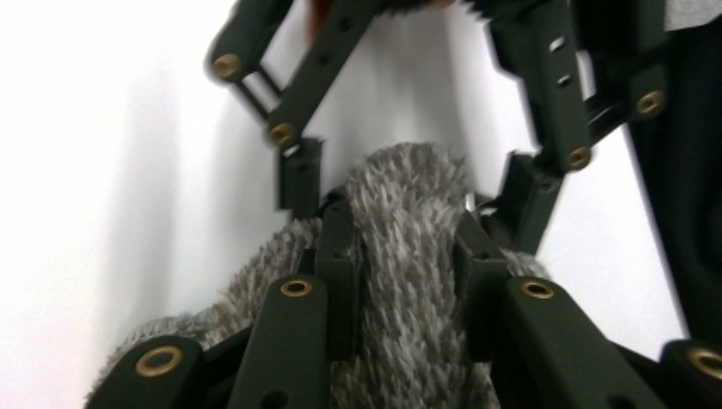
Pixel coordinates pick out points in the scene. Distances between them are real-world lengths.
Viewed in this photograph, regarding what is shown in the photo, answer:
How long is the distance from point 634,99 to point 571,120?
15 millimetres

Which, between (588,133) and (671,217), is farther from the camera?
(671,217)

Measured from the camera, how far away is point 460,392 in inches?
2.86

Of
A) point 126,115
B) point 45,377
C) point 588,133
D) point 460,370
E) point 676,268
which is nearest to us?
point 460,370

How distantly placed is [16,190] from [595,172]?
253 mm

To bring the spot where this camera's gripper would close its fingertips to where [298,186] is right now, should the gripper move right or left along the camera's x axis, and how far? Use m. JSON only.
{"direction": "left", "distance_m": 0.029}

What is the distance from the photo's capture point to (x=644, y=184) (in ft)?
0.834

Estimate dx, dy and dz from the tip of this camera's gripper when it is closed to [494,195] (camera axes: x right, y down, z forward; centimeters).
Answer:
(5.0, -1.2, 5.2)

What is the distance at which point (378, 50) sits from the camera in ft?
0.588

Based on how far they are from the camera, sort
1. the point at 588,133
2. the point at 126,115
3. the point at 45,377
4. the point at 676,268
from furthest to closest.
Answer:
the point at 676,268
the point at 126,115
the point at 45,377
the point at 588,133

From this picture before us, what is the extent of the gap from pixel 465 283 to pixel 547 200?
58 millimetres

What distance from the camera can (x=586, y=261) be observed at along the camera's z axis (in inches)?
6.38

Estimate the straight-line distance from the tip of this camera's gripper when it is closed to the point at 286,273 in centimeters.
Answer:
3.7

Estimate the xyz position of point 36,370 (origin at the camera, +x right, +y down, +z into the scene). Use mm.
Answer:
(-119, 61, 135)

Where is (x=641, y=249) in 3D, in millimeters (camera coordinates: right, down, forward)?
(126, 20, 166)

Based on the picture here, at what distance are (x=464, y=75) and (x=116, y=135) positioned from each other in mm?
161

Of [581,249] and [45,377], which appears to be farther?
[581,249]

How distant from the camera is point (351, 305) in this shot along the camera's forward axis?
0.074 metres

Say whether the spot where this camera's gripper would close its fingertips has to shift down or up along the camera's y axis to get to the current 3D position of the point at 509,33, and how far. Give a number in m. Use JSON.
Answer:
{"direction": "up", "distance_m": 0.051}

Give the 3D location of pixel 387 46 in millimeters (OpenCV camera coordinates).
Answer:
(13, -77, 180)

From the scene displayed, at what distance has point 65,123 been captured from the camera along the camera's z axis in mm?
159

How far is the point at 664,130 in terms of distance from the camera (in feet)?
0.866

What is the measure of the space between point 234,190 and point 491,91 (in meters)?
0.129

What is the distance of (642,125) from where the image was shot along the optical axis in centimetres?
27.5

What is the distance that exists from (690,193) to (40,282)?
1.161ft

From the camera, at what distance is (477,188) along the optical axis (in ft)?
0.546

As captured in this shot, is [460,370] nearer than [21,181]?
Yes
